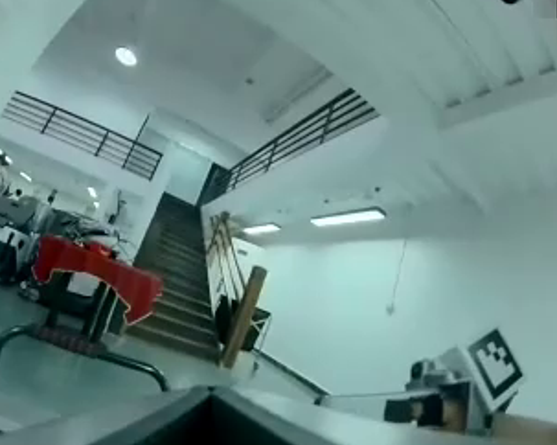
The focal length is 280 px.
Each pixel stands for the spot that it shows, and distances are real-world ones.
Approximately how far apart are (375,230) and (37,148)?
721.5cm

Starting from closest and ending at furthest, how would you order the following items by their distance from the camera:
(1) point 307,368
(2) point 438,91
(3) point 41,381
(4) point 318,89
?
(3) point 41,381 < (2) point 438,91 < (1) point 307,368 < (4) point 318,89

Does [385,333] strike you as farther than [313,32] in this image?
Yes

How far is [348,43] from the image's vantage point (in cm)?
163.4

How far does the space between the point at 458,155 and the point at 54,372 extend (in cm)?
322.6

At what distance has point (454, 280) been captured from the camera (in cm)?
265.5

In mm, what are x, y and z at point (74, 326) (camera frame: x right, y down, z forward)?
(-1815, 934, 1942)

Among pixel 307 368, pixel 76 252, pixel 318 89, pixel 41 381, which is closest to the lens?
pixel 41 381

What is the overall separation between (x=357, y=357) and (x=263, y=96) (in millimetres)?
5757

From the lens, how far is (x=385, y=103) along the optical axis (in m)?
1.865

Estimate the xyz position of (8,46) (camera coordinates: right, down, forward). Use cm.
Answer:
(-97.3, -73.1, 65.9)

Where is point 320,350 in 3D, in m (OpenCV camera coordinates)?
(0.627, 1.718, 3.596)

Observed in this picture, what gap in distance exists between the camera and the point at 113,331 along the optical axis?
229.2 centimetres

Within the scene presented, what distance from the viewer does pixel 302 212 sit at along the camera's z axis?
15.813 ft

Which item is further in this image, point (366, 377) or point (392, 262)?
point (392, 262)

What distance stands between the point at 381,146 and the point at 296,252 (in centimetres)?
291.3

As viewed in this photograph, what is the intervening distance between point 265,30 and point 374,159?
150.37 inches

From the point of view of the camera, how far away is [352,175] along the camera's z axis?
3.026 m

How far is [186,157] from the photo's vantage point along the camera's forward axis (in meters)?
8.128

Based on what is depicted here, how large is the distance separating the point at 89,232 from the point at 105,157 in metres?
5.259

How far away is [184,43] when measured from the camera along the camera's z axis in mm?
5306

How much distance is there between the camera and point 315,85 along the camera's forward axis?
5588 mm
